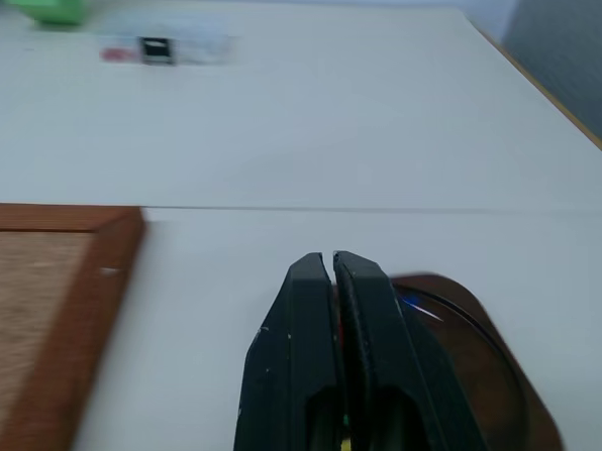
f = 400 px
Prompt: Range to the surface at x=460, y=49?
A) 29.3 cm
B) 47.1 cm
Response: B

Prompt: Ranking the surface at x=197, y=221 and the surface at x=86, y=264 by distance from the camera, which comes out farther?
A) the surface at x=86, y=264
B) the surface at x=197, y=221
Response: B

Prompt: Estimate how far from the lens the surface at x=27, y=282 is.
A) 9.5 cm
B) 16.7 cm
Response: B

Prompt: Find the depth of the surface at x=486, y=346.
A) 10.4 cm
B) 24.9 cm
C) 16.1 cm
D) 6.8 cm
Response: C

